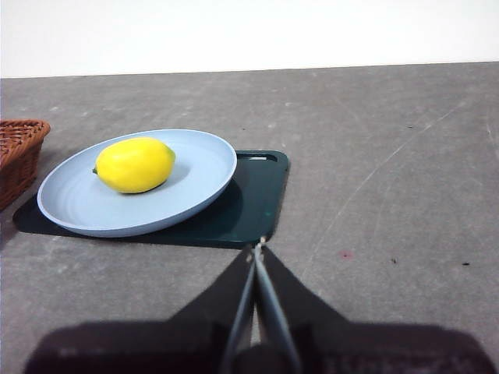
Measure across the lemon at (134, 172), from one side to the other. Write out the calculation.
Physical span ≈ 5.5 cm
Opposite edges: (134, 138), (134, 192)
Span in the image = 192 - 138 = 54 px
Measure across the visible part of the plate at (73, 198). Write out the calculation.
Physical span ≈ 18.8 cm
Opposite edges: (39, 208), (236, 159)
Span in the image = √((236 - 39)² + (208 - 159)²) = 203 px
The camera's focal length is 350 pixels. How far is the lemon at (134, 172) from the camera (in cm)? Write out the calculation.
Depth = focal length × physical span / span in the image = 350 × 5.5 / 54 = 35.6 cm
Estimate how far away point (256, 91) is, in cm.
63.1
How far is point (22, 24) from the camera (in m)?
0.764
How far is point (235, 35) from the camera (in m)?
0.712
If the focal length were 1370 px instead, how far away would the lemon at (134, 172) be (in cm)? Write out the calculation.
Depth = focal length × physical span / span in the image = 1370 × 5.5 / 54 = 139.5 cm
